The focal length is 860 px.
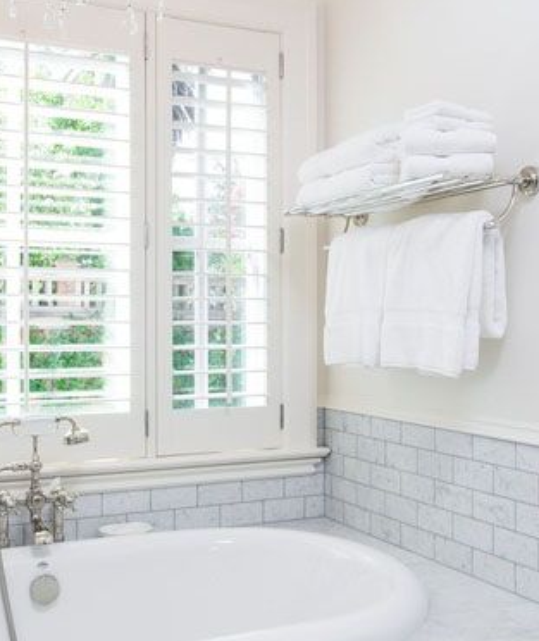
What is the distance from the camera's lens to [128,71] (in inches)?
106

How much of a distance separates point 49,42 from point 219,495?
1526mm

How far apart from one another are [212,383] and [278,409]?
0.26 meters

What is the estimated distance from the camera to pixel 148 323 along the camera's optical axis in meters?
2.72

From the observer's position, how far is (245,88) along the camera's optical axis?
2.88m

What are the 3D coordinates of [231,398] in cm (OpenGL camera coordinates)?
(-13, -26, -288)

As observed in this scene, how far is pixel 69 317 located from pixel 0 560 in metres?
0.71

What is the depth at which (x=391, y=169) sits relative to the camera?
7.30 feet

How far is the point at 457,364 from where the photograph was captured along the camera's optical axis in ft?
6.87

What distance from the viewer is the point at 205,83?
282 cm

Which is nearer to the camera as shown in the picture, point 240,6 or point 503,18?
point 503,18

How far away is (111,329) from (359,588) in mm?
1063

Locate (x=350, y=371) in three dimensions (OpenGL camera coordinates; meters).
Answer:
(0.27, -0.17, -2.92)

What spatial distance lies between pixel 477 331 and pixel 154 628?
1.23 m

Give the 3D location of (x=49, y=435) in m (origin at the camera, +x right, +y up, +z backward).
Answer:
(-0.65, -0.33, -2.54)

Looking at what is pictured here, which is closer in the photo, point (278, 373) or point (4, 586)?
point (4, 586)

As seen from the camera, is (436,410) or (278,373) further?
(278,373)

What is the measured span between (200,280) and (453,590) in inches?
47.9

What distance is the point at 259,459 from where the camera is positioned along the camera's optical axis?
290 cm

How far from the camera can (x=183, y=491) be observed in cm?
280

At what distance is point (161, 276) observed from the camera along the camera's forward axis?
2.73m
